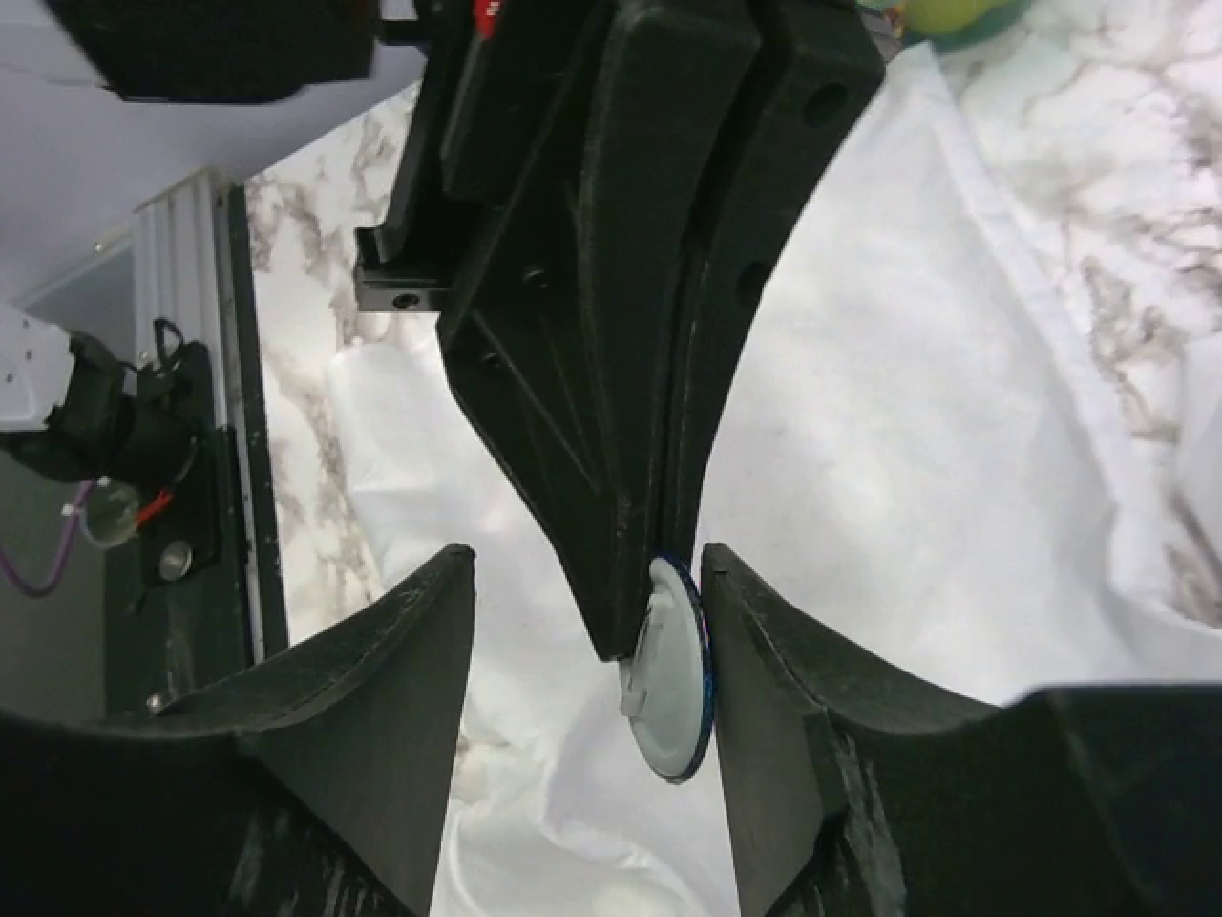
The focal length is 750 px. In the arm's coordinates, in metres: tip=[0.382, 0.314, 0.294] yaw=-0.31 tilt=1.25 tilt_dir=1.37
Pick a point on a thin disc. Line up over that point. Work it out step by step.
Thin disc: pixel (669, 677)
Going straight down, the gripper lands at: (597, 568)
Error right in the image ≈ 0.014 m
Error up in the image ≈ -0.022 m
Image right, in the arm's axes = (cos(yaw), sin(yaw)) = (cos(-0.31), sin(-0.31)) = (0.952, -0.305)
Image up, in the arm's axes = (-sin(yaw), cos(yaw)) = (0.305, 0.952)
Move = error right × image right + error up × image up = 0.014 × (0.952, -0.305) + (-0.022) × (0.305, 0.952) = (0.007, -0.025) m
Goal = tip + move = (0.382, 0.314) + (0.007, -0.025) = (0.389, 0.289) m
Length of the move = √(0.007² + (-0.025)²) = 0.026 m
Lined up before moving (within 0.02 m)? 0.026 ≥ 0.02, so no
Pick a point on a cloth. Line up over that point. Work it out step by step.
Cloth: pixel (923, 472)
Going straight down, the gripper lands at: (597, 568)
Error right in the image ≈ 0.089 m
Error up in the image ≈ 0.099 m
Image right, in the arm's axes = (cos(yaw), sin(yaw)) = (cos(-0.31), sin(-0.31)) = (0.952, -0.305)
Image up, in the arm's axes = (-sin(yaw), cos(yaw)) = (0.305, 0.952)
Move = error right × image right + error up × image up = 0.089 × (0.952, -0.305) + 0.099 × (0.305, 0.952) = (0.115, 0.067) m
Goal = tip + move = (0.382, 0.314) + (0.115, 0.067) = (0.497, 0.381) m
Length of the move = √(0.115² + 0.067²) = 0.133 m
Lined up before moving (within 0.02 m)? 0.133 ≥ 0.02, so no
